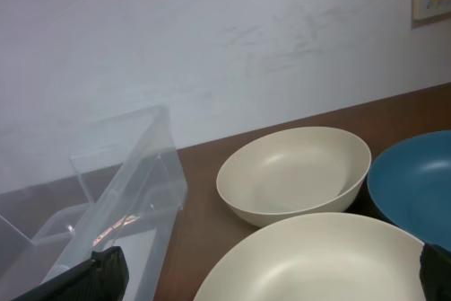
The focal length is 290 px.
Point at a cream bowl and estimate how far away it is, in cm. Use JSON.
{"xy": [293, 174], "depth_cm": 44.3}
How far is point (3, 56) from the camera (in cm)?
53.0
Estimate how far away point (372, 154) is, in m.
0.444
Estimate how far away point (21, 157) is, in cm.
62.0
